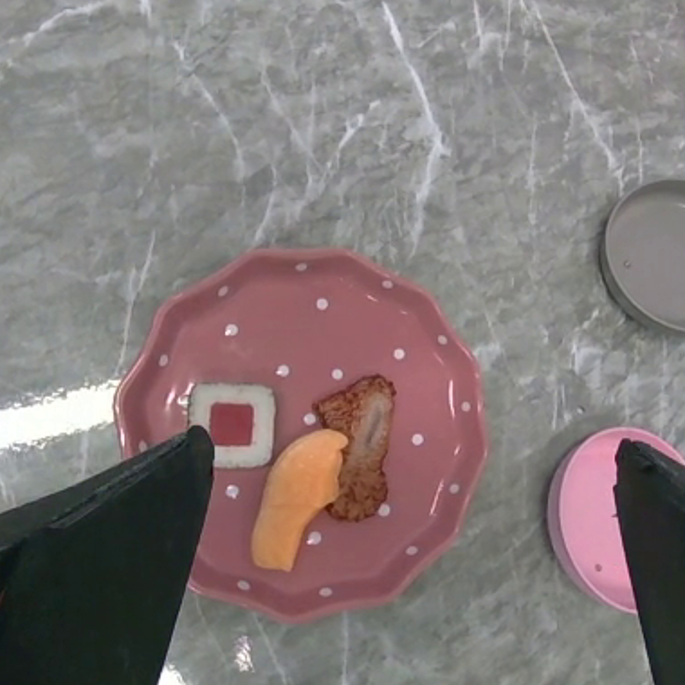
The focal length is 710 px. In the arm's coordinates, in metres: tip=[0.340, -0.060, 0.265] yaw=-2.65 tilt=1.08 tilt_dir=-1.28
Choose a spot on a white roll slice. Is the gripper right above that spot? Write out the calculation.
White roll slice: at (233, 424)
Spot straight below the gripper: (272, 471)
Gap right in the image ≈ -0.022 m
Gap up in the image ≈ 0.022 m
Image right, in the arm's axes = (cos(yaw), sin(yaw)) = (cos(-2.65), sin(-2.65)) = (-0.882, -0.472)
Image up, in the arm's axes = (-sin(yaw), cos(yaw)) = (0.472, -0.882)
Move = gap right × image right + gap up × image up = -0.022 × (-0.882, -0.472) + 0.022 × (0.472, -0.882) = (0.030, -0.009) m
Goal = tip + move = (0.340, -0.060) + (0.030, -0.009) = (0.370, -0.069) m
Distance to move = √(0.030² + (-0.009)²) = 0.031 m
Lined up (within 0.02 m)? 0.031 ≥ 0.02, so no
